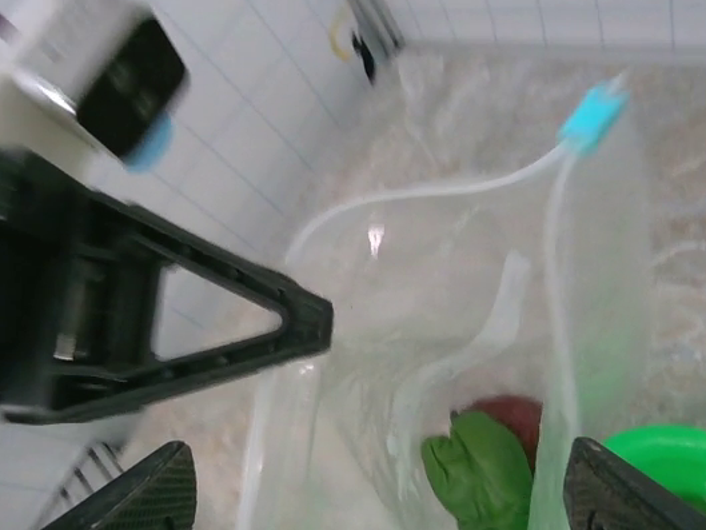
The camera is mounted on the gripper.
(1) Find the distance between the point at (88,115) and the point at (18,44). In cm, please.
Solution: Best guess: 2.6 centimetres.
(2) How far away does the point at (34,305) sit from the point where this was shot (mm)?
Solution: Roughly 142 millimetres.
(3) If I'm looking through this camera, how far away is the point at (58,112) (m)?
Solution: Around 0.156 metres.
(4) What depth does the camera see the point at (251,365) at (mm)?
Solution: Maybe 153 millimetres.
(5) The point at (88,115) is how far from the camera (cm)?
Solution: 16.0 centimetres.
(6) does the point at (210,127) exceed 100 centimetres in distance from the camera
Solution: no
